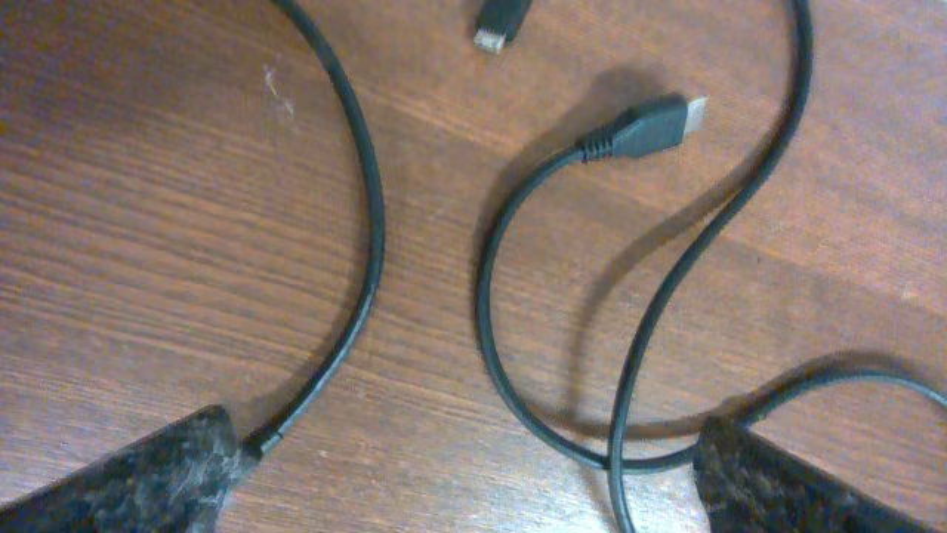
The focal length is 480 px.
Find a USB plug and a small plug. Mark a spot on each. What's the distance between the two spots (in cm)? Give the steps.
USB plug: pixel (497, 27), depth ≈ 17.9 cm
Small plug: pixel (653, 126), depth ≈ 18.6 cm
Gap in the image plane ≈ 7.0 cm
Depth gap = 18.6 - 17.9 = 0.7 cm
Distance = √(gap in the image plane² + depth gap²) = √(7.0² + 0.7²) = 7.0 cm
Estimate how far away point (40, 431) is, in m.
0.157
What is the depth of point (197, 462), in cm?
8.0
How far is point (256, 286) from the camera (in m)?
0.170
